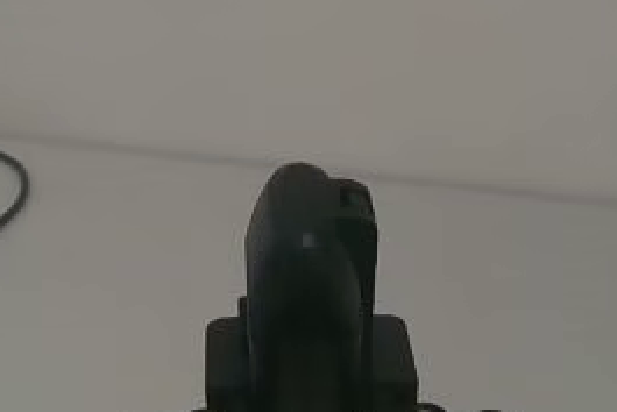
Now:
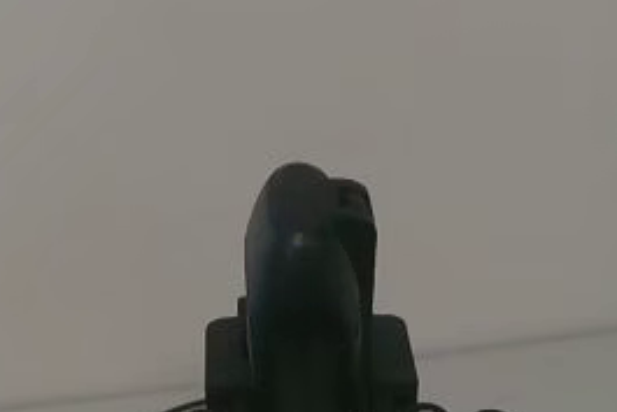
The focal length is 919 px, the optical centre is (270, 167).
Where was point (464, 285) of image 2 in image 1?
[263, 93]
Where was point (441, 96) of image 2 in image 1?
out of view
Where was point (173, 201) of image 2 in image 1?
out of view
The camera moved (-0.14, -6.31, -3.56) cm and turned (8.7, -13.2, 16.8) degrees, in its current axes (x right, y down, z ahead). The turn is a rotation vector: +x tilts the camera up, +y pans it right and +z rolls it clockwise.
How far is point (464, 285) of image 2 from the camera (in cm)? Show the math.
In image 1: (263, 93)
Lens distortion: small
With the camera's turn undone = (263, 93) rotated by (-8.7, 13.2, -16.8) degrees = (474, 205)
Shift in y = 205 - 285 = -80 px
Pixels from centre = 205 - 167 = 38 px
Depth = (focal length * move down - pixels from centre * move ahead) / shift = (919 * (-6.31) - 38 * (-3.56)) / (-80) = (-5798.89 - (-135.28)) / (-80) = -5663.61 / (-80) = 70.8 cm
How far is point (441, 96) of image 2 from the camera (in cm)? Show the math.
In image 1: out of view, so can't triangulate
Estimated depth: about 63.9 cm
